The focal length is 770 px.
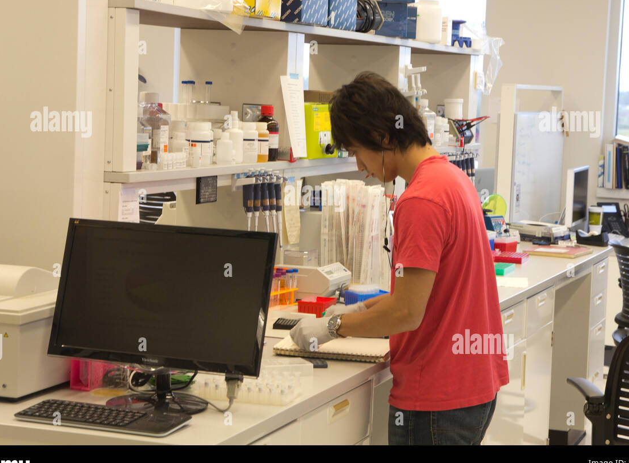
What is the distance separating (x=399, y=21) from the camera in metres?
3.43

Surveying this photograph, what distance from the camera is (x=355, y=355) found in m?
2.11

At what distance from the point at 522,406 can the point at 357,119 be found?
1.75m

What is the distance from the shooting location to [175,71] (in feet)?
22.7

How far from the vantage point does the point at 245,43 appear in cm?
282

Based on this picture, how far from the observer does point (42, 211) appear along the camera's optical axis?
2029 millimetres

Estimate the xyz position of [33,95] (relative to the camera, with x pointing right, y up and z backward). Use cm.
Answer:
(-73, 35, -200)

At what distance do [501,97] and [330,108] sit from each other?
131 inches

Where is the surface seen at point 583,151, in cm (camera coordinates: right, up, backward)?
(217, 65, -626)

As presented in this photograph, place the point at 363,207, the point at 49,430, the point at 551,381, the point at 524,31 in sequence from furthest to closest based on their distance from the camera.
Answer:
the point at 524,31
the point at 551,381
the point at 363,207
the point at 49,430

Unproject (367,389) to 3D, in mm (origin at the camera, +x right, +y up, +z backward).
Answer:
(143, -423, -2079)

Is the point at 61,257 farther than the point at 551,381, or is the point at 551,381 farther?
the point at 551,381

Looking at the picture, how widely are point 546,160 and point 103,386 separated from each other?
15.2 ft

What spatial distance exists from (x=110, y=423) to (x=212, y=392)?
0.92ft

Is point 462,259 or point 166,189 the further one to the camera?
point 166,189

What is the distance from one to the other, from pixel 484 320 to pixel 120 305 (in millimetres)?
884

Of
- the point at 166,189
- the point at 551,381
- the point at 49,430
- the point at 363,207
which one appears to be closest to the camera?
the point at 49,430

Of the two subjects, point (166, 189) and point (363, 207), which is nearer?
point (166, 189)

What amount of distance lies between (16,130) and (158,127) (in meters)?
0.38

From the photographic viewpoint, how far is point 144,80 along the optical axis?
265 inches

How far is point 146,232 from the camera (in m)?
1.76

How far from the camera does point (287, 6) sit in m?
2.69

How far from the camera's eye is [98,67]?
2.01m
